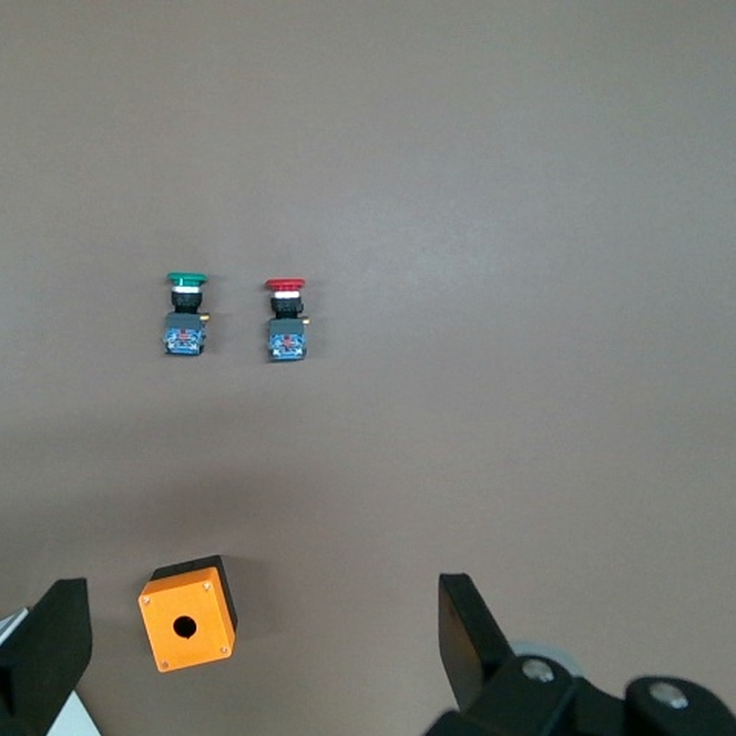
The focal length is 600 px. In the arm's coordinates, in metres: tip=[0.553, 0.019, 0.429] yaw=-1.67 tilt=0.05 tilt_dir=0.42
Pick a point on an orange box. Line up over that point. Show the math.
Orange box: at (186, 601)
Spot straight below the gripper: (301, 399)
Error right in the picture ≈ -0.109 m
Error up in the picture ≈ -0.183 m
Picture right, in the arm's axes = (cos(yaw), sin(yaw)) = (cos(-1.67), sin(-1.67)) = (-0.099, -0.995)
Picture up, in the arm's axes = (-sin(yaw), cos(yaw)) = (0.995, -0.099)
Move = error right × picture right + error up × picture up = -0.109 × (-0.099, -0.995) + (-0.183) × (0.995, -0.099) = (-0.171, 0.127) m
Target = tip + move = (0.553, 0.019) + (-0.171, 0.127) = (0.382, 0.146) m
Length of the move = √((-0.171)² + 0.127²) = 0.213 m
Already lined up (within 0.02 m)? 0.213 ≥ 0.02, so no
